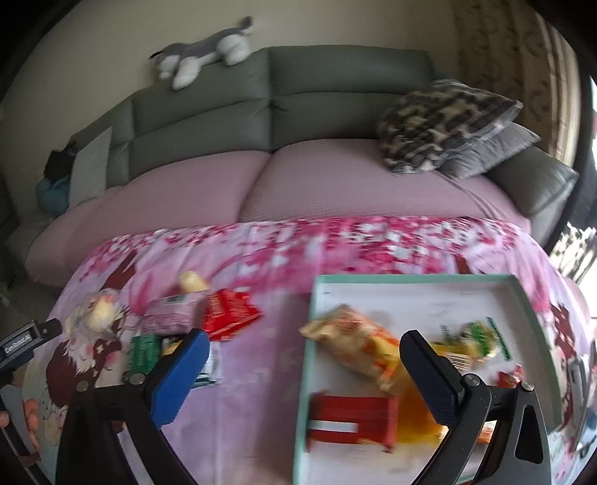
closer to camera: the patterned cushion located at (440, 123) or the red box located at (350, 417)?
the red box
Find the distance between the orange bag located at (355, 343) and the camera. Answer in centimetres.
19.0 cm
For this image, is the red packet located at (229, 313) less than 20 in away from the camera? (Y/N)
Y
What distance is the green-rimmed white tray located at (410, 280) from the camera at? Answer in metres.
0.253 m
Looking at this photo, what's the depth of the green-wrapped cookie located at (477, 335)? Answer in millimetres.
182 mm
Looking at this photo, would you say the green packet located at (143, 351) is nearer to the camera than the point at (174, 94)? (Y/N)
Y
